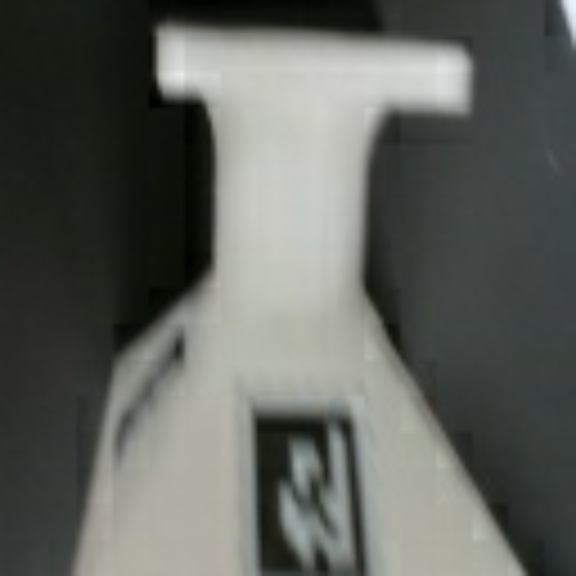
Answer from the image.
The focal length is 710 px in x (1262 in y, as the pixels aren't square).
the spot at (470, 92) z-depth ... 192 millimetres
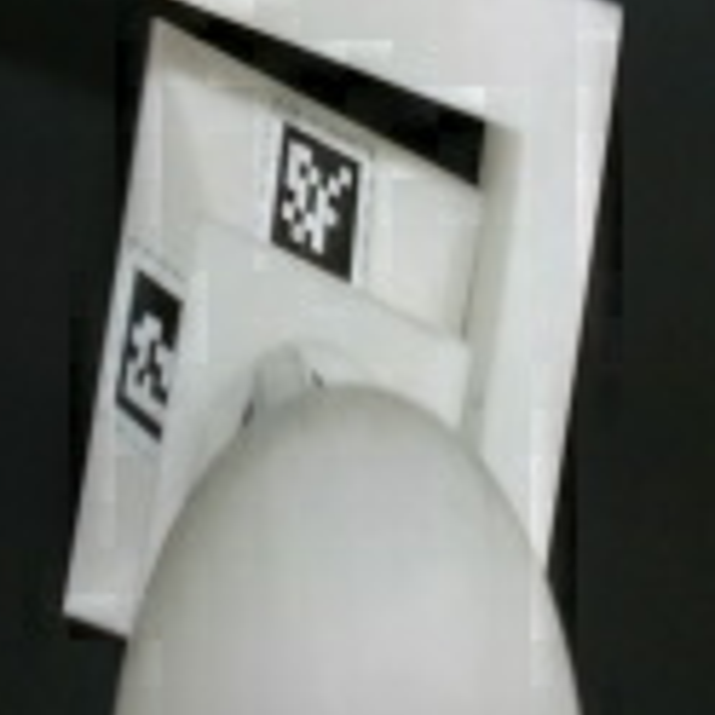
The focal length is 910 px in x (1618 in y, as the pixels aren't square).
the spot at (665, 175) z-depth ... 252 millimetres
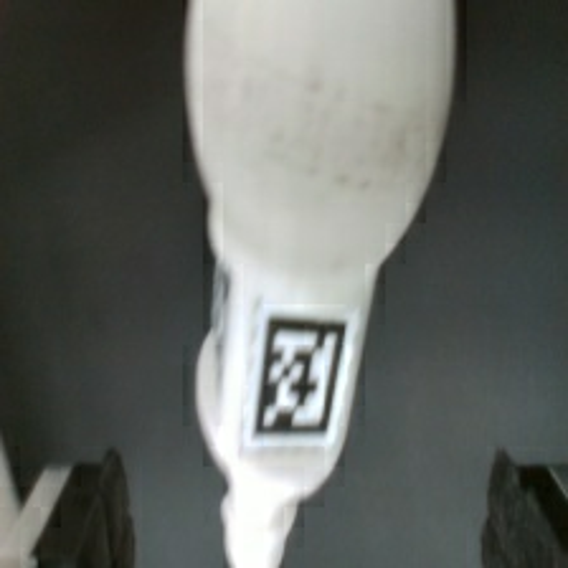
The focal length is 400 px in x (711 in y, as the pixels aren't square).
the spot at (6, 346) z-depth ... 150 millimetres
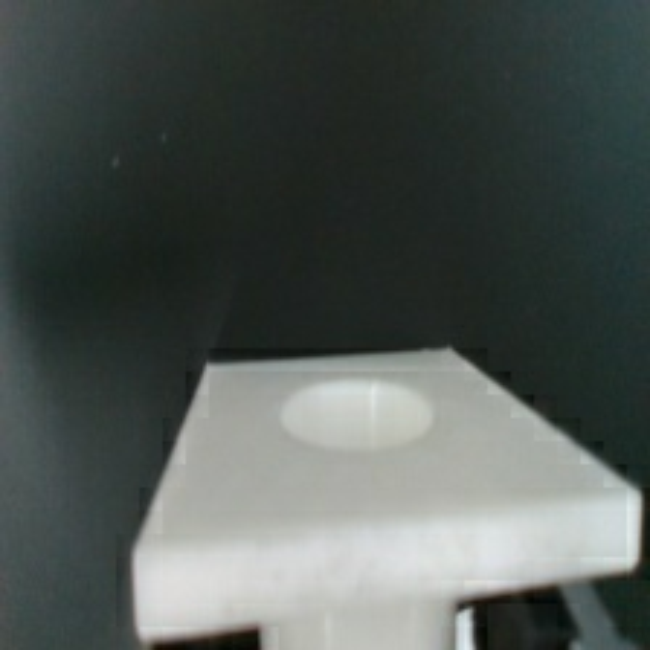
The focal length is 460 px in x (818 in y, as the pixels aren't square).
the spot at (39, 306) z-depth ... 95 millimetres
